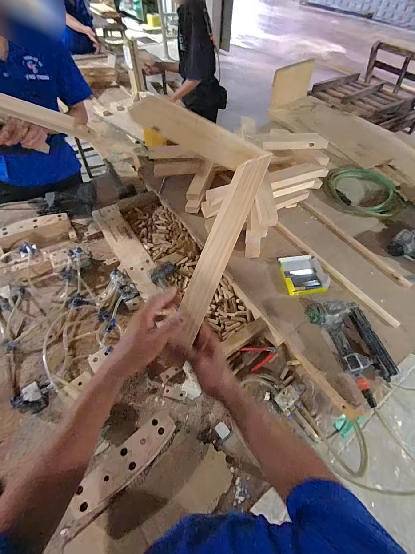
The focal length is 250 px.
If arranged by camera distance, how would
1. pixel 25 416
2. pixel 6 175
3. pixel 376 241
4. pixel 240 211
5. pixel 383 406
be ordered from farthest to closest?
1. pixel 383 406
2. pixel 6 175
3. pixel 376 241
4. pixel 25 416
5. pixel 240 211

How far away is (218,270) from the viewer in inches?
18.40

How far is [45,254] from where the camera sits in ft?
3.078

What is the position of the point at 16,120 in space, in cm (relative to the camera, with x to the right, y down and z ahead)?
(-55.5, -45.6, 73.2)

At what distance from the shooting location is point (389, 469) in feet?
4.358

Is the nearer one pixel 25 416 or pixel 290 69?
pixel 25 416

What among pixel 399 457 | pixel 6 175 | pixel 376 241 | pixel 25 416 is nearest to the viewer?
pixel 25 416

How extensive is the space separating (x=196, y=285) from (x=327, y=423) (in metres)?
0.597

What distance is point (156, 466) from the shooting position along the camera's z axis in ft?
2.159

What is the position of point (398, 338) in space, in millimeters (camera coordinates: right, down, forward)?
(553, 175, 714)

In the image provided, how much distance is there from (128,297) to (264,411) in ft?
1.791

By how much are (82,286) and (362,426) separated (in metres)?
1.606

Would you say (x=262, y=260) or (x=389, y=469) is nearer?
(x=262, y=260)

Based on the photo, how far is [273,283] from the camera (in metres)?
0.827

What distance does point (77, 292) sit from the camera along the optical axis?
3.013 feet

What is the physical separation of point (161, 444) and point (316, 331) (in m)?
0.498

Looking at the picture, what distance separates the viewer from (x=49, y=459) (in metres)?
0.354

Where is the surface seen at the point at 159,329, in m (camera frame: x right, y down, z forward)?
(-0.077, 0.084, 0.414)

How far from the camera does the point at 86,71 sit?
1860mm

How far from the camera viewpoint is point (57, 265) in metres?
0.902

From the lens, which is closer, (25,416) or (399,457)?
(25,416)

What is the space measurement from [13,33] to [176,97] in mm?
965

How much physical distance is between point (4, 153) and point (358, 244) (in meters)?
1.467
